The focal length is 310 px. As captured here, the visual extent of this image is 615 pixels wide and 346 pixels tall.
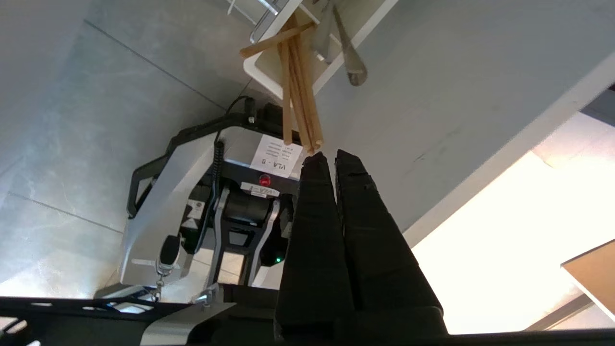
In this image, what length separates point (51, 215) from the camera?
1036 millimetres

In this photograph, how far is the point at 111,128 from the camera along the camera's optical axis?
895 mm

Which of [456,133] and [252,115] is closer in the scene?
[456,133]

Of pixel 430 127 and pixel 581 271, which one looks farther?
pixel 581 271

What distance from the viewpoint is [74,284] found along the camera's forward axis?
1.238 metres

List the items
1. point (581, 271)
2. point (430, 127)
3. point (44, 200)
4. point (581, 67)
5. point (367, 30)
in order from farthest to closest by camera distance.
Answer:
point (581, 271), point (44, 200), point (367, 30), point (430, 127), point (581, 67)

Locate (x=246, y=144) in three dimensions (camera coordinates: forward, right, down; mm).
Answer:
(715, -136, -74)

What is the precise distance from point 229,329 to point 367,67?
36.5 centimetres

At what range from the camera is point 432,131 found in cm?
21.0

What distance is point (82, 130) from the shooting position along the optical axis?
0.890 m

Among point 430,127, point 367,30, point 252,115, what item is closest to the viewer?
point 430,127

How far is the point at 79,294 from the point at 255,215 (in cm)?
95.2

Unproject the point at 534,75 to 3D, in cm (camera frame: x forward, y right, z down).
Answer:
(17.0, 12.5, -5.5)

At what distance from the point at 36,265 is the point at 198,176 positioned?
902 millimetres

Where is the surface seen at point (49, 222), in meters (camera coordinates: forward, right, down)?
(1.050, -0.864, 0.153)

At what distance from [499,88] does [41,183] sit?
3.992ft

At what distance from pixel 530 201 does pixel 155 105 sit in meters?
1.471

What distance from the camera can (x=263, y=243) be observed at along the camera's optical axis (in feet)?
2.927

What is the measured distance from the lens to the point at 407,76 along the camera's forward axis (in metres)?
0.254

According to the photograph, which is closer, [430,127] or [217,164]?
[430,127]

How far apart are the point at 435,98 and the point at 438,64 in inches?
1.23

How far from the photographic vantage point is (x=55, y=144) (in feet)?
2.958

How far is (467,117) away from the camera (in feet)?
0.634
